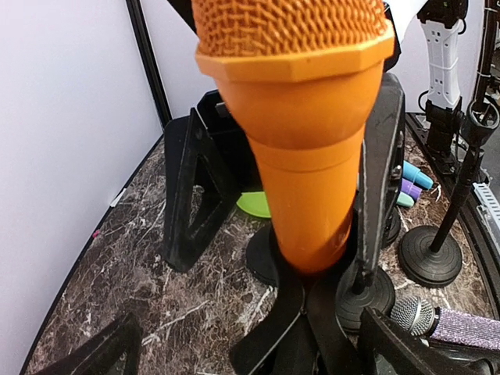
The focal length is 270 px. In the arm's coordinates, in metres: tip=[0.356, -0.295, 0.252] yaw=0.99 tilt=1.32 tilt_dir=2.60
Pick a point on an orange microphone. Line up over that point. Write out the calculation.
Orange microphone: at (295, 66)
Where the gripper would land: (251, 333)
Gap right in the picture ≈ 0.022 m
Gap up in the picture ≈ 0.013 m
Picture right, in the arm's axes = (cos(yaw), sin(yaw)) = (cos(0.99), sin(0.99)) = (0.549, 0.836)
Picture up, in the arm's axes = (-sin(yaw), cos(yaw)) = (-0.836, 0.549)
Move = gap right × picture right + gap up × picture up = 0.022 × (0.549, 0.836) + 0.013 × (-0.836, 0.549) = (0.001, 0.026) m
New position = tip + move = (0.356, -0.295) + (0.001, 0.026) = (0.357, -0.269) m
Length of the move = √(0.001² + 0.026²) = 0.026 m
Already lined up (within 0.02 m)? 0.026 ≥ 0.02, so no
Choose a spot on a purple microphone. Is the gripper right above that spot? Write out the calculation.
Purple microphone: at (443, 324)
Where the gripper would land: (251, 333)
Gap right in the picture ≈ 0.199 m
Gap up in the picture ≈ 0.037 m
Picture right, in the arm's axes = (cos(yaw), sin(yaw)) = (cos(0.99), sin(0.99)) = (0.549, 0.836)
Picture up, in the arm's axes = (-sin(yaw), cos(yaw)) = (-0.836, 0.549)
Move = gap right × picture right + gap up × picture up = 0.199 × (0.549, 0.836) + 0.037 × (-0.836, 0.549) = (0.078, 0.187) m
New position = tip + move = (0.356, -0.295) + (0.078, 0.187) = (0.434, -0.108) m
Length of the move = √(0.078² + 0.187²) = 0.203 m
Lined up (within 0.02 m)? 0.203 ≥ 0.02, so no
